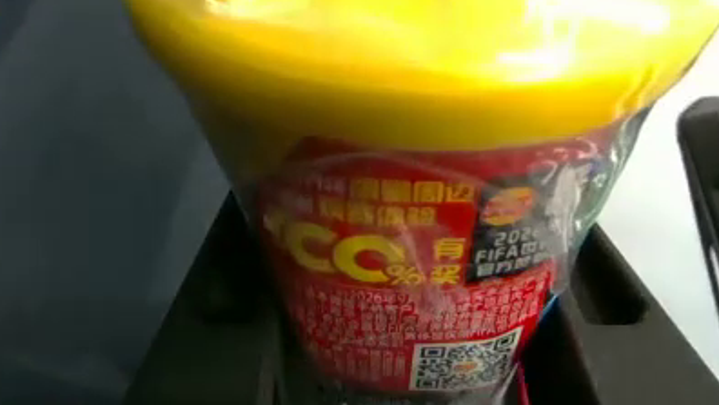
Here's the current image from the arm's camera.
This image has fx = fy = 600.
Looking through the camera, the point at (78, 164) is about 0.314 metres away.
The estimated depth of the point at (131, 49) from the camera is 0.372 metres.
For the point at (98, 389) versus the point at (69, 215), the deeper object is the point at (69, 215).
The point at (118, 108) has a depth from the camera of 0.340 metres.
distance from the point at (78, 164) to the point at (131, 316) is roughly 0.101 metres
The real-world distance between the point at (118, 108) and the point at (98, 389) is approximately 0.165 metres.
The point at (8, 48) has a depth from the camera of 0.376 metres.
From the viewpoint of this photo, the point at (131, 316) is 0.261 metres away.
